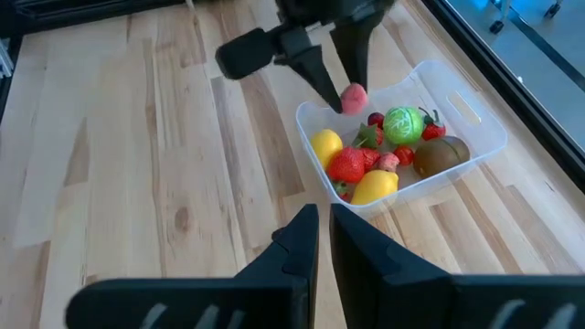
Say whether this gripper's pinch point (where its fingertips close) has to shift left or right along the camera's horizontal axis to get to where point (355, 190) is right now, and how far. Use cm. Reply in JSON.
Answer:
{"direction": "right", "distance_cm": 5.6}

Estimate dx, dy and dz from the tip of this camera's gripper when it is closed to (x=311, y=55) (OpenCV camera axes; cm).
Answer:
(0.0, -10.8, 13.2)

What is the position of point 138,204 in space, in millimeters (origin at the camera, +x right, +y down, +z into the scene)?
(-200, 49, 369)

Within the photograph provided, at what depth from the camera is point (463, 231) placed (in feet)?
1.106

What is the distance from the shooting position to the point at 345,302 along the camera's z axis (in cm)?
8.4

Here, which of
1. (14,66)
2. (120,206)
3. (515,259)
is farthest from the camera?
(14,66)

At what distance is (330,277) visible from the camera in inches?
12.62

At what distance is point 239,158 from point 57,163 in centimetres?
25.4

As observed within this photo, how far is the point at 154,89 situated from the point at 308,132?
259 mm

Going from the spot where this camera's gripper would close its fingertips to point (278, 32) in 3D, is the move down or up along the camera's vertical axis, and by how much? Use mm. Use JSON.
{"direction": "up", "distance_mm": 127}

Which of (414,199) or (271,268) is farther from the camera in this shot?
(414,199)

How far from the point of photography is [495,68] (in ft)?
1.444

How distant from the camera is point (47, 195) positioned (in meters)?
0.379

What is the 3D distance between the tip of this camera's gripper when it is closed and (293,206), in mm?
254

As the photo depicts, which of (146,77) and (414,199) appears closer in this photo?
(414,199)

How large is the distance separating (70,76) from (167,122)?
0.213 m

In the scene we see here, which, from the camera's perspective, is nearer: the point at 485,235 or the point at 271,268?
the point at 271,268

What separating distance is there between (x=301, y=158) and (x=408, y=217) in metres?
0.151

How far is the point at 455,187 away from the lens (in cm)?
36.4

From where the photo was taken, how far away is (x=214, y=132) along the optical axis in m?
0.421

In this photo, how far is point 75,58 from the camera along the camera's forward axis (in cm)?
51.0

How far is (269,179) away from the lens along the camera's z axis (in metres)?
0.380

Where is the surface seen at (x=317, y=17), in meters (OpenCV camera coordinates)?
(0.016, -0.122, 0.244)

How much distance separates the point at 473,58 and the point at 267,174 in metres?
0.376

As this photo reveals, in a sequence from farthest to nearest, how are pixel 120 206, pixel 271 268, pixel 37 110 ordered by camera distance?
pixel 37 110 > pixel 120 206 > pixel 271 268

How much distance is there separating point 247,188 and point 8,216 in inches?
11.77

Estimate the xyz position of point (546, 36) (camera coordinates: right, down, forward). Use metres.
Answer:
(1.631, -0.852, 1.932)
